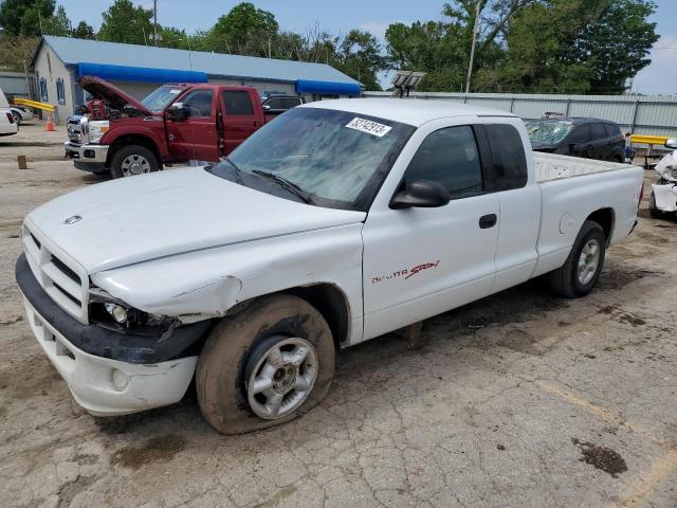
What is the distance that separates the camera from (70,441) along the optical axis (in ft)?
9.28

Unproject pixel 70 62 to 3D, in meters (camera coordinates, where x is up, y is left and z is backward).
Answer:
(9.43, 13.24, -26.31)

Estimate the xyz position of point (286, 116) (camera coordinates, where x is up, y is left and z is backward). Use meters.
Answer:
(1.09, 0.42, -4.23)

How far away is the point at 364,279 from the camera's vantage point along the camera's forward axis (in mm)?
3127

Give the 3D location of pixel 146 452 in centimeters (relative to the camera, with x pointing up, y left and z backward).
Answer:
(-104, 100, -278)

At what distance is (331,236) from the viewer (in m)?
2.96

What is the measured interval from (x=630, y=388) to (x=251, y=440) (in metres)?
2.64

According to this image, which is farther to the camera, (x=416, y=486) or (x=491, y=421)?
(x=491, y=421)

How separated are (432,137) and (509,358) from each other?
1784 mm

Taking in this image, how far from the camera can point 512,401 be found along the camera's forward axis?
345 cm

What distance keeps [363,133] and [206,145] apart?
7484 mm

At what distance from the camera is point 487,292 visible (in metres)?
4.12

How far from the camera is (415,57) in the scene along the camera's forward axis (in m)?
49.6

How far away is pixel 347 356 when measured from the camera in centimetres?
395

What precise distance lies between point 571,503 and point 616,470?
44cm

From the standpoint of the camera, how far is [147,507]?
2.41 metres

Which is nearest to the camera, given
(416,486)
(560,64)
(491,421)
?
(416,486)

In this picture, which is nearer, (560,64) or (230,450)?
(230,450)

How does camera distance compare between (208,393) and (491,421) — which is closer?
(208,393)

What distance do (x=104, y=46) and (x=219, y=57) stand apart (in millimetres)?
7063

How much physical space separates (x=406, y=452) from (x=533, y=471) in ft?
2.19

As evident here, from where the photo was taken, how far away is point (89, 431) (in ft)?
9.60

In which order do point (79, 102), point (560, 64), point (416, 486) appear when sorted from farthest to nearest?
point (560, 64)
point (79, 102)
point (416, 486)
